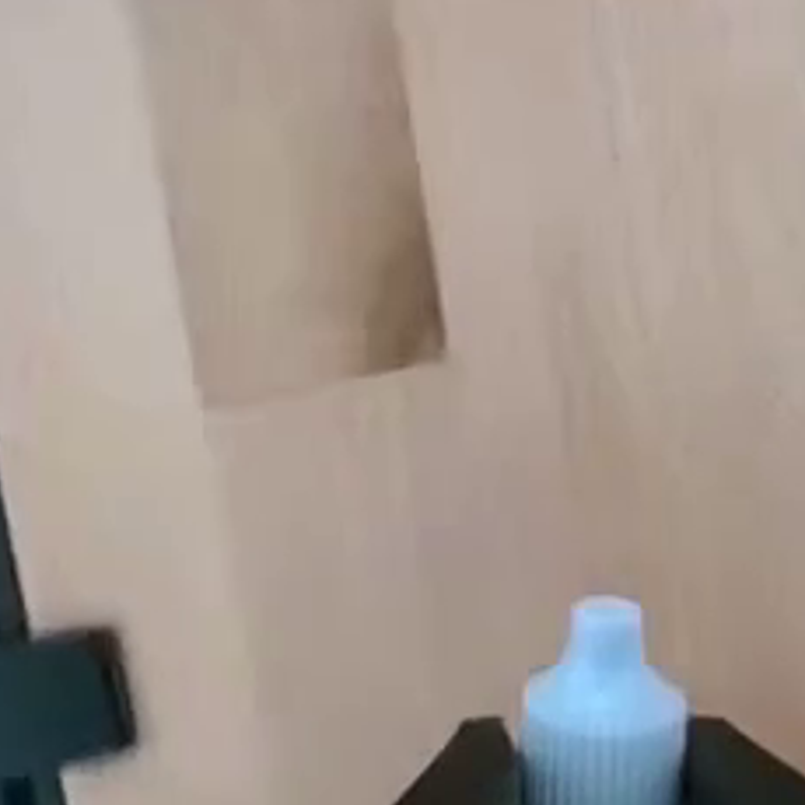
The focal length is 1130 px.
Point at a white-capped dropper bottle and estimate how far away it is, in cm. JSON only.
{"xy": [600, 708], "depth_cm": 9.5}
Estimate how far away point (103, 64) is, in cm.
19.6
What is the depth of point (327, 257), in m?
0.192
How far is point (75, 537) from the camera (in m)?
0.211
